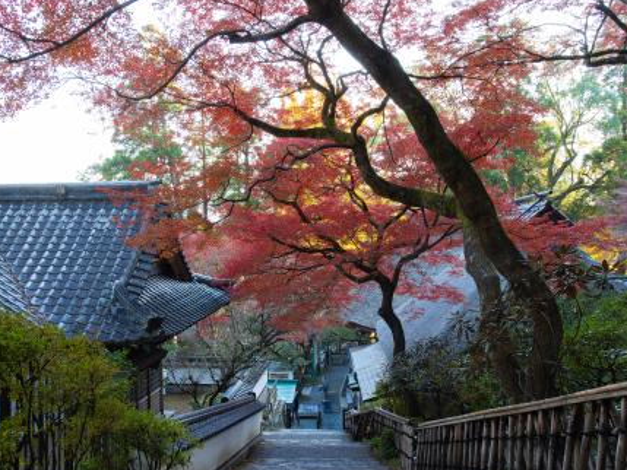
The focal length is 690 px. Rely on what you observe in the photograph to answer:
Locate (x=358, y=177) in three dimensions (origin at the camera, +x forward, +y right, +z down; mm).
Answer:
(14229, 921, -1169)

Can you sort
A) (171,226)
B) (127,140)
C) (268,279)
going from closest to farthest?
(171,226)
(268,279)
(127,140)

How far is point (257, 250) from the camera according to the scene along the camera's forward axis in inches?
597

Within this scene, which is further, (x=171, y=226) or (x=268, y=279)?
(x=268, y=279)

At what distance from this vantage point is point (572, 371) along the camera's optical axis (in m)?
7.53

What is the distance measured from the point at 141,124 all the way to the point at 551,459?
8291 mm

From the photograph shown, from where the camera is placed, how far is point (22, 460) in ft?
13.7

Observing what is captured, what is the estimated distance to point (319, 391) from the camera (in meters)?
45.1

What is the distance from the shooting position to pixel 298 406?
43.6 m

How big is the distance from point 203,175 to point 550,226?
6971mm

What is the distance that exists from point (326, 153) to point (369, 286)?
15.9m

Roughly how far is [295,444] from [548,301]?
16.2 m

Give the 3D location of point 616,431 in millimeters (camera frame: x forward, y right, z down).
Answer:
(4506, 1980, 1287)

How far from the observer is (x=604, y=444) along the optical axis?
4.71 m

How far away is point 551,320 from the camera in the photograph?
6.57 metres

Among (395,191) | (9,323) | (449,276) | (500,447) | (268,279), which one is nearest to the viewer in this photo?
(9,323)

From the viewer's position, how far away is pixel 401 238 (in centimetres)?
1488

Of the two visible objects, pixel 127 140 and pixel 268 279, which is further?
pixel 127 140

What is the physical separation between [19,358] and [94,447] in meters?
2.36

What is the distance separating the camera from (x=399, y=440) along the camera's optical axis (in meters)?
13.8

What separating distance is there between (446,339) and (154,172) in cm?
655

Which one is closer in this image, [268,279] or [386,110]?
[386,110]

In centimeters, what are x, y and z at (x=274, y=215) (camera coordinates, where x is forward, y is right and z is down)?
(1451, -83, -41)
